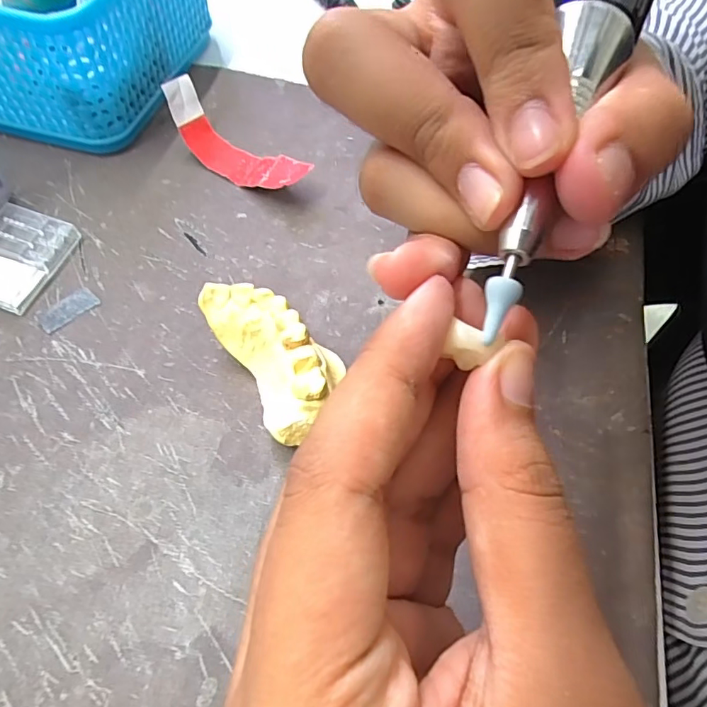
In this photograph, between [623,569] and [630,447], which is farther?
[630,447]

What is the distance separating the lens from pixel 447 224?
0.348 ft

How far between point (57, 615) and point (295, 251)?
0.16 meters

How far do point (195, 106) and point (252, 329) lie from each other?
13.3cm

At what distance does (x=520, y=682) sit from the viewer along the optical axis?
74 millimetres

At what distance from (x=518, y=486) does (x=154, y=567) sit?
0.428 feet

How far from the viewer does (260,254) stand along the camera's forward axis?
0.23 m

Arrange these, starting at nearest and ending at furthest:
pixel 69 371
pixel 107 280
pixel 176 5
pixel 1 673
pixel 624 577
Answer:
pixel 1 673
pixel 624 577
pixel 69 371
pixel 107 280
pixel 176 5

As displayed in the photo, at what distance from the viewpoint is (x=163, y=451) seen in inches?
7.24

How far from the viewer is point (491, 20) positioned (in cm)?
8.7

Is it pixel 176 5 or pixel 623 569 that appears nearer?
pixel 623 569

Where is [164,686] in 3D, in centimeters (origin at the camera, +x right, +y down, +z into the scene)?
(-5.5, 9.7, 15.0)

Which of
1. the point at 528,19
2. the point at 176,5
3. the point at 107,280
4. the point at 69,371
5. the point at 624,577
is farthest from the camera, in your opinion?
the point at 176,5

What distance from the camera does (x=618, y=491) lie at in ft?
0.62

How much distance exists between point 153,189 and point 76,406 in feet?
0.37

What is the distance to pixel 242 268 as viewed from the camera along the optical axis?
22.6 centimetres

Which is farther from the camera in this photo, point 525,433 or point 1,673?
point 1,673

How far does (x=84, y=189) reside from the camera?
9.60 inches

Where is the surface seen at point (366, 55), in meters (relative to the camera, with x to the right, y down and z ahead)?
(0.003, -0.057, 0.098)

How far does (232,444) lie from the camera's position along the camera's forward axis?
187mm

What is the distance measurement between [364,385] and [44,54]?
22.3 cm

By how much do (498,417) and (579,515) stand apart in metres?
0.12

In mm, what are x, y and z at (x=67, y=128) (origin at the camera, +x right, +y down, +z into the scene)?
(-134, -106, 242)
